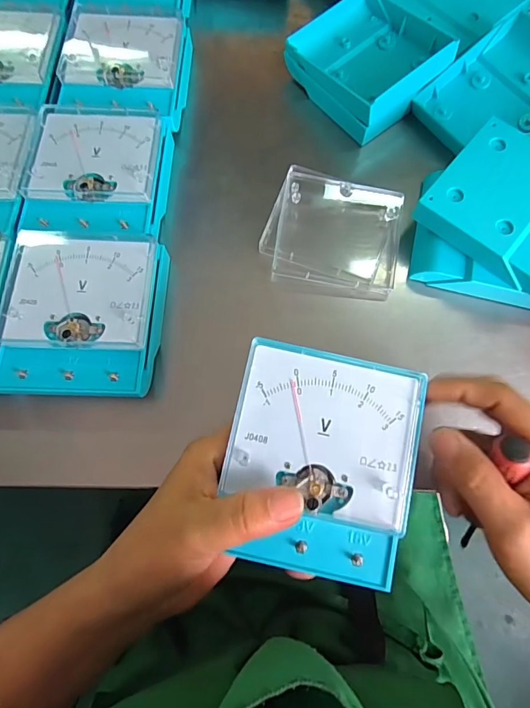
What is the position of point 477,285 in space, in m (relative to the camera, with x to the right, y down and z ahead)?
(0.162, -0.053, 0.312)

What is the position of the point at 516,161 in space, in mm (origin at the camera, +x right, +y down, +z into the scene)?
(192, -148, 301)

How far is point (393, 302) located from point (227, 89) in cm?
25.9

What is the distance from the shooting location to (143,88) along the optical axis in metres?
0.345

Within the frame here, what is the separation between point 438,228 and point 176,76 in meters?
0.262

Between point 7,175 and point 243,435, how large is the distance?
269 mm

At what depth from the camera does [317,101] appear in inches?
14.61

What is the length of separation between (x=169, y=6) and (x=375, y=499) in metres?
0.443

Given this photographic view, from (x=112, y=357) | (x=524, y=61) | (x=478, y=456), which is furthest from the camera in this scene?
(x=524, y=61)

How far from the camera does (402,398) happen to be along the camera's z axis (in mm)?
235

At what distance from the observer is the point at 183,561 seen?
21.8 centimetres

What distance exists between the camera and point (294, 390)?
0.235m

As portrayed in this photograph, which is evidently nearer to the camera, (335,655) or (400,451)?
(400,451)

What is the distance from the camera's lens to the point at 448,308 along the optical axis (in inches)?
13.27

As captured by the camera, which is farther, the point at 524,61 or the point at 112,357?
the point at 524,61

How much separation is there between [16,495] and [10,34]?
0.995 metres

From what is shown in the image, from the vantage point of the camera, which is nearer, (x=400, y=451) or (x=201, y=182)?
(x=400, y=451)

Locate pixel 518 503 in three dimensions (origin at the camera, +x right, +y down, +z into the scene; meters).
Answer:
(0.122, 0.071, 0.208)

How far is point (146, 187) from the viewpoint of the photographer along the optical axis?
314mm

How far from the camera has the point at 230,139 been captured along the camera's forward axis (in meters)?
0.372

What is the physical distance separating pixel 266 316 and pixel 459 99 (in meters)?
0.268

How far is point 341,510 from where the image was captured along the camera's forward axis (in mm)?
231

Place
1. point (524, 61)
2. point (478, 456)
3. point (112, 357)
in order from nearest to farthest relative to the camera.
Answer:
point (478, 456) → point (112, 357) → point (524, 61)
